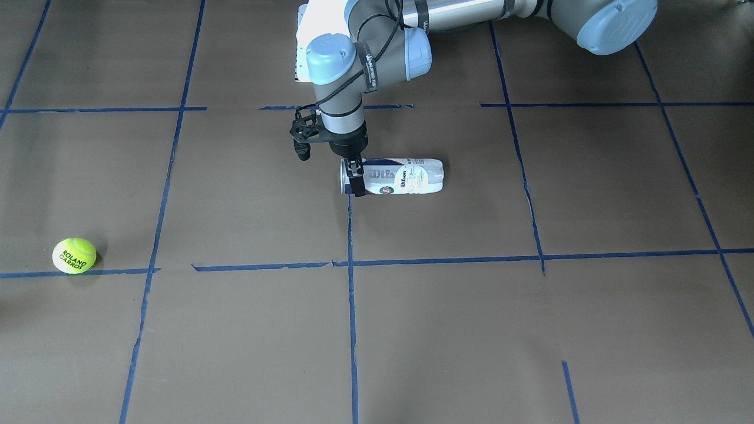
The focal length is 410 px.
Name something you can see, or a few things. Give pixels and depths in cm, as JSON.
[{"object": "Roland Garros tennis ball", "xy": [75, 255], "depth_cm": 75.9}]
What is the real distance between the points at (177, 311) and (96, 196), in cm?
32.6
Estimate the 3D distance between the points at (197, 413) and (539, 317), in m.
0.660
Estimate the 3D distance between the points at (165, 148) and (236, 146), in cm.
15.9
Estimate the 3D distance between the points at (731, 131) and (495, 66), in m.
0.605
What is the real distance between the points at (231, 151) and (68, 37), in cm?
56.7
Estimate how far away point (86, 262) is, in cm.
77.5
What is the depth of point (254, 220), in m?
0.863
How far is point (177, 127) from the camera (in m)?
0.952
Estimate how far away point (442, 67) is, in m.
1.063
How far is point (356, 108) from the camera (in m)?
0.671
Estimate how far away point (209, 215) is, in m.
0.866
